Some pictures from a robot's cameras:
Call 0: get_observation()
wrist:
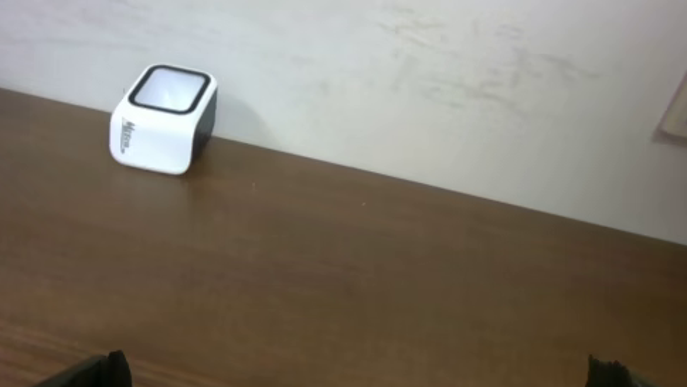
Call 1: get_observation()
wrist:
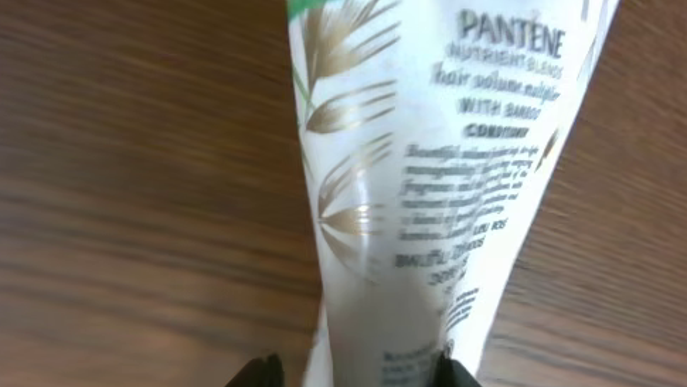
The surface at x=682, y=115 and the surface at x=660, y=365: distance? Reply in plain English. Close to 9.1 centimetres.
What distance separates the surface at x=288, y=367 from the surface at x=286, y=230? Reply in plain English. Around 4.2 centimetres.
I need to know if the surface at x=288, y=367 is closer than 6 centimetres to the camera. No.
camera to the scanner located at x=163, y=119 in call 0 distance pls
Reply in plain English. 49.8 centimetres or so.
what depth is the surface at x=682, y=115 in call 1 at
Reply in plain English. About 12.8 centimetres.
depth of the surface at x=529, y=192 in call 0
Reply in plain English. Roughly 62.4 centimetres.
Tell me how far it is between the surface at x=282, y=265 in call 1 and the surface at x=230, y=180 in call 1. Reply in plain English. Roughly 2.6 centimetres.
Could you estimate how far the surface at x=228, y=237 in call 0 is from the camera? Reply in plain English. Approximately 43.3 centimetres.
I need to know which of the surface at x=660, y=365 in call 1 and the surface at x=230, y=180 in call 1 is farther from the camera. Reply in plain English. The surface at x=660, y=365 in call 1 is further.
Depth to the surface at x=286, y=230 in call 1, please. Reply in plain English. Somewhere near 11.6 centimetres.
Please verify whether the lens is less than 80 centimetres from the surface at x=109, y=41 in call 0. Yes.
